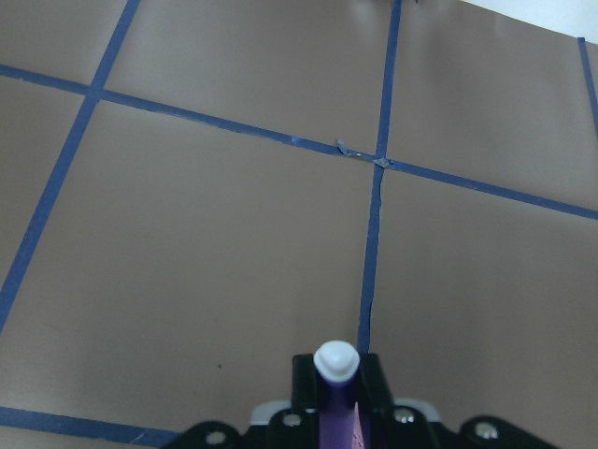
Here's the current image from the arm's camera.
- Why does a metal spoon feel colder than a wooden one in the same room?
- Metal conducts heat away from your hand faster than wood does.
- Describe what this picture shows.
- A dark gripper holds a purple object with a rounded white tip above a plain brownish-grey surface marked with a grid of blue lines.
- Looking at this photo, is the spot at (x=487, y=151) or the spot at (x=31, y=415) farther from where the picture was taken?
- the spot at (x=487, y=151)
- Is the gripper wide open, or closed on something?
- Closed on something
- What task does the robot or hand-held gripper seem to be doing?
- Holding a purple object
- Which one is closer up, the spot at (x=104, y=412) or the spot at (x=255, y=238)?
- the spot at (x=104, y=412)
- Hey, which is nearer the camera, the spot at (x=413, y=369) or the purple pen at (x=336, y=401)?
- the purple pen at (x=336, y=401)
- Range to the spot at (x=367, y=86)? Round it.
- approximately 42 cm
